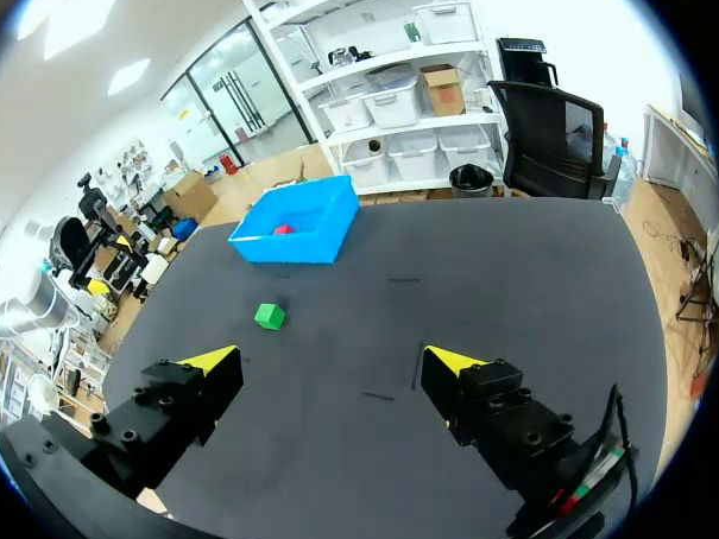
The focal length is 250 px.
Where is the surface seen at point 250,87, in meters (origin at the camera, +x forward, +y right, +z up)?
(2.690, -1.545, 2.667)

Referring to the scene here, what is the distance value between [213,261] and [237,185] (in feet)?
10.284

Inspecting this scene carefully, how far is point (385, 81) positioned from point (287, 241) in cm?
129.9

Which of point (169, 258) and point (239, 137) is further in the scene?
point (239, 137)

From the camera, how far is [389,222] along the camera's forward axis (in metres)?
0.434

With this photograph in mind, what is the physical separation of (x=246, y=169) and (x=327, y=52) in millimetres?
2890

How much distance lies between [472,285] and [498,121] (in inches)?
48.15

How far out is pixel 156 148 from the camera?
3.094m

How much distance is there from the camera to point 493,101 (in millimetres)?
1042

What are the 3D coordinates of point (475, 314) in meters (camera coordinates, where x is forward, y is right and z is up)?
(0.274, 0.139, -0.053)

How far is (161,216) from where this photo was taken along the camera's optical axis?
289.5 cm

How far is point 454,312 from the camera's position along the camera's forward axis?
28.7cm

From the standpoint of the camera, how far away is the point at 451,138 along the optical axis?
1376 millimetres

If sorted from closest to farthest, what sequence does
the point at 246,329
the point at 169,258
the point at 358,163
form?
the point at 246,329 → the point at 358,163 → the point at 169,258

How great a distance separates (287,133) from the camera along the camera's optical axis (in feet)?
10.654

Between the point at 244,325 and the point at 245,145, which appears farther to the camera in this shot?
the point at 245,145

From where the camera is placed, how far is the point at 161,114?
295.1cm

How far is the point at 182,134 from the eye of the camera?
3.390m

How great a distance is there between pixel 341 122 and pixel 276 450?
61.95 inches

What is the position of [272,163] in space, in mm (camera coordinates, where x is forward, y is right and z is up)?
(3183, -1211, 1508)

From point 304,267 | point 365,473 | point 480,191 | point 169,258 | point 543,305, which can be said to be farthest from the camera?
point 169,258

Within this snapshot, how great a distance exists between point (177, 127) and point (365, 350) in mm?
5351

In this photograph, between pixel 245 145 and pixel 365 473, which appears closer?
pixel 365 473
